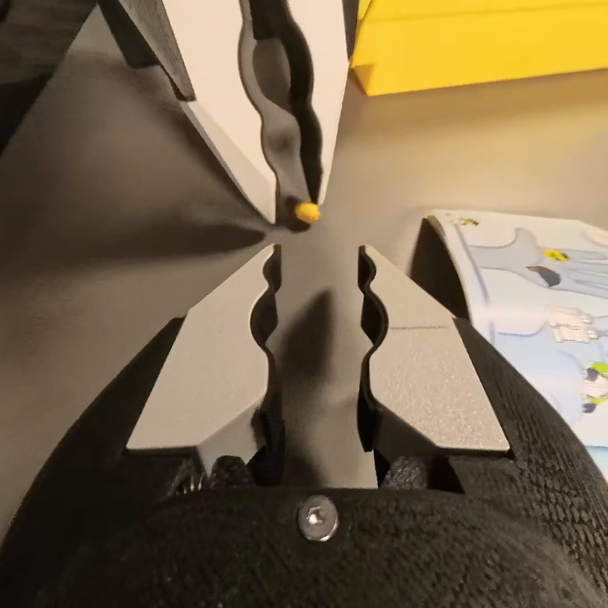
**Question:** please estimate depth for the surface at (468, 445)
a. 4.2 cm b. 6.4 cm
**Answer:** b

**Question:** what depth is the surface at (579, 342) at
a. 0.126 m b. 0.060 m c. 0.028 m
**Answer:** a

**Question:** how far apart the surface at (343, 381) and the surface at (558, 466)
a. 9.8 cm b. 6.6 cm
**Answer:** a

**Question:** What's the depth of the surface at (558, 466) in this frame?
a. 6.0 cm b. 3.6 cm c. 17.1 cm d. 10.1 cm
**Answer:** a

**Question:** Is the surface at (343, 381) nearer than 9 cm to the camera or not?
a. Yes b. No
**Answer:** b

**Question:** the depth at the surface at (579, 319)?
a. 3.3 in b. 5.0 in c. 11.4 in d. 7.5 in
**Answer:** b

